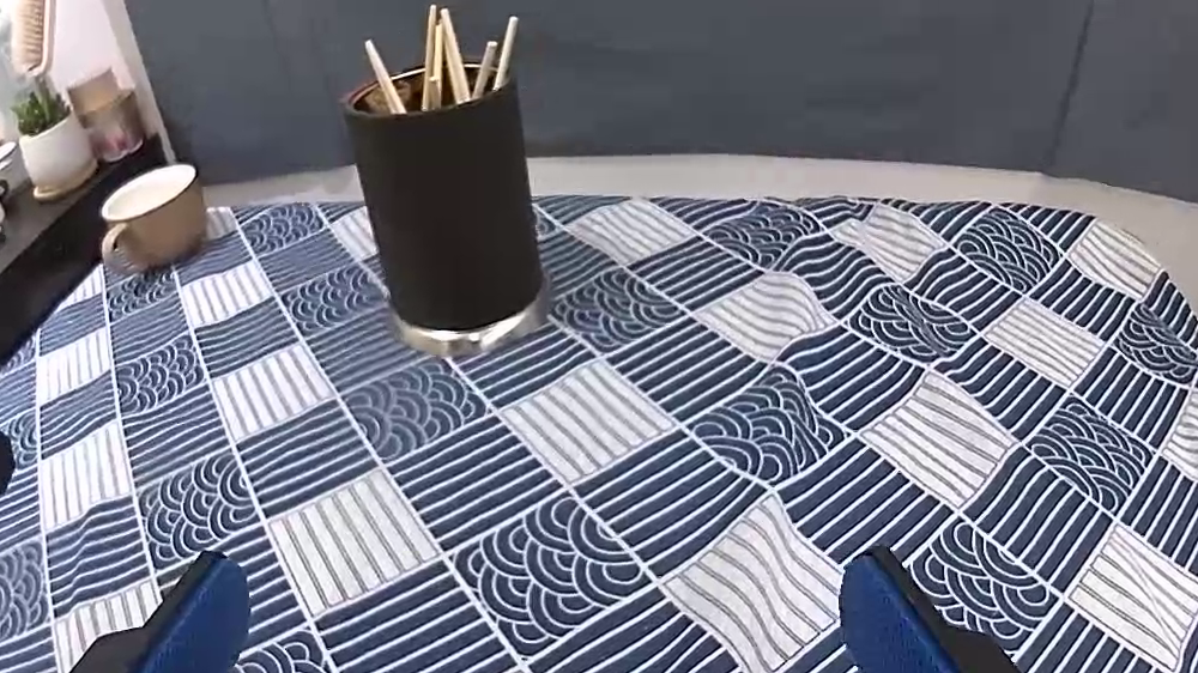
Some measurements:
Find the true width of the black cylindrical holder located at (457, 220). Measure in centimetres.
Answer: 10.1 centimetres
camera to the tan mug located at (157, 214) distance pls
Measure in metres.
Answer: 0.593 metres
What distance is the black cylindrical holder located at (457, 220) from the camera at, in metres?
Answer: 0.436 metres
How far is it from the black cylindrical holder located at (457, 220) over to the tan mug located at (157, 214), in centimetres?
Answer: 33.4 centimetres
